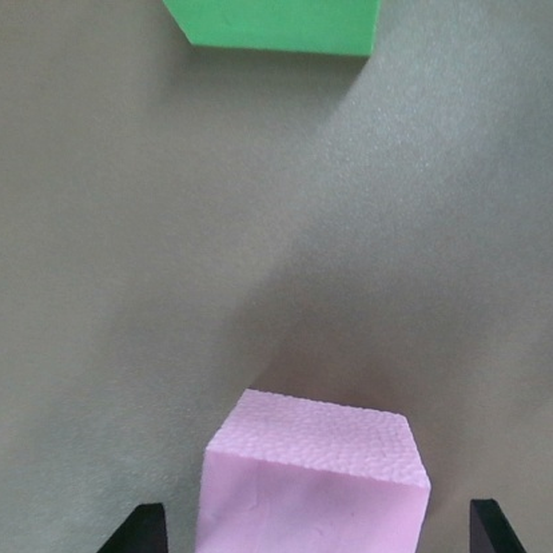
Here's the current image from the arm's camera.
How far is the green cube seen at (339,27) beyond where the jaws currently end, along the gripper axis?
0.8 centimeters

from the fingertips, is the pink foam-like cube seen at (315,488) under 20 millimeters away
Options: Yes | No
No

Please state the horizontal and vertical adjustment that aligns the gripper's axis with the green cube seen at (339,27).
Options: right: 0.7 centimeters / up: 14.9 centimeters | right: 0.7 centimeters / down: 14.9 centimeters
right: 0.7 centimeters / up: 14.9 centimeters

